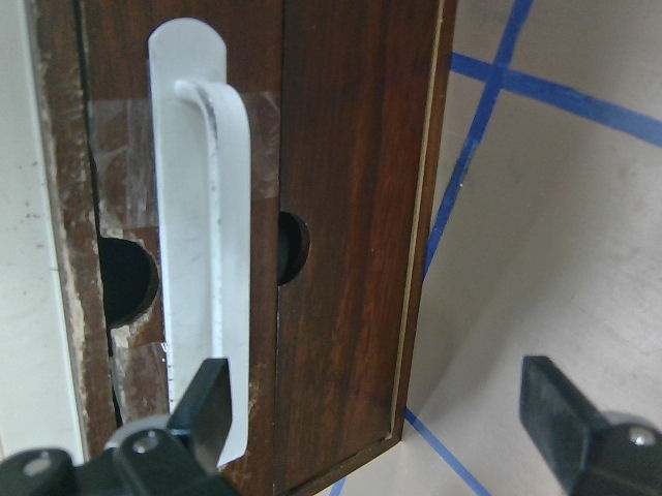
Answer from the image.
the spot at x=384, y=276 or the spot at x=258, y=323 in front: The spot at x=258, y=323
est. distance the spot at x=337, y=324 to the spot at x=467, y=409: 0.11 meters
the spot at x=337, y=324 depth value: 0.27 meters
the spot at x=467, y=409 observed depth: 0.31 meters
